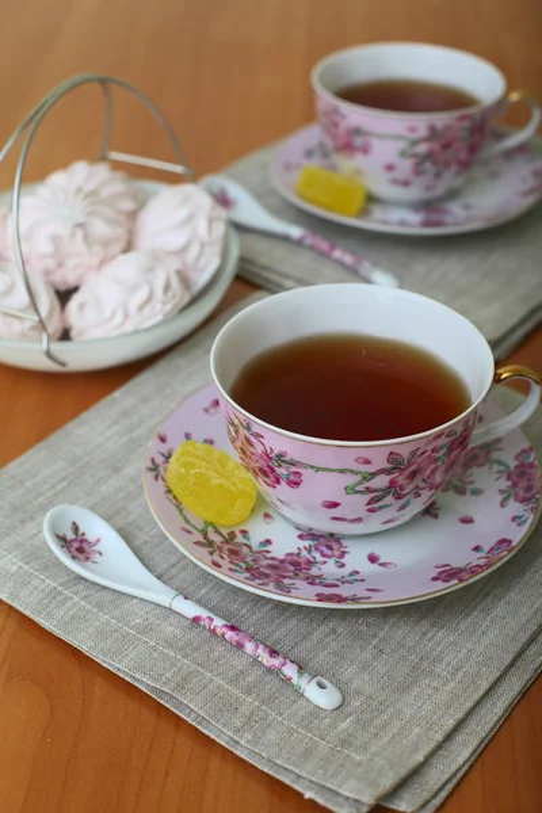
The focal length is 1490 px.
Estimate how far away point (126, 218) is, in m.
0.701
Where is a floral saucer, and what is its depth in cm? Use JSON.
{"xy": [355, 561], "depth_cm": 54.1}
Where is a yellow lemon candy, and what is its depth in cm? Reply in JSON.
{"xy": [210, 484], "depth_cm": 55.8}
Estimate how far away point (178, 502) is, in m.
0.560
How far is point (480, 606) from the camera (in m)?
0.541
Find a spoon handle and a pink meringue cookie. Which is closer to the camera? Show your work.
Spoon handle: at (262, 655), depth: about 51.8 cm
Pink meringue cookie: at (126, 296), depth: about 65.0 cm
Comparison: 51.8 < 65.0
Closer to the camera: spoon handle
